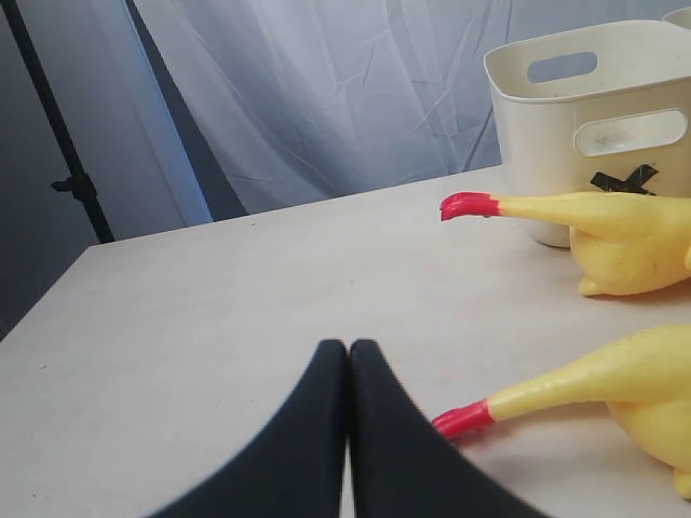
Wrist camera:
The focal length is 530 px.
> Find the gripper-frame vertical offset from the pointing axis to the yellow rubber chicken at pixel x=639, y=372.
down by 7.8 cm
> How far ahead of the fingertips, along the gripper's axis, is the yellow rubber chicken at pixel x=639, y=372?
approx. 11.4 cm
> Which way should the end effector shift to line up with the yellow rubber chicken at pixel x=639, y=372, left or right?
right
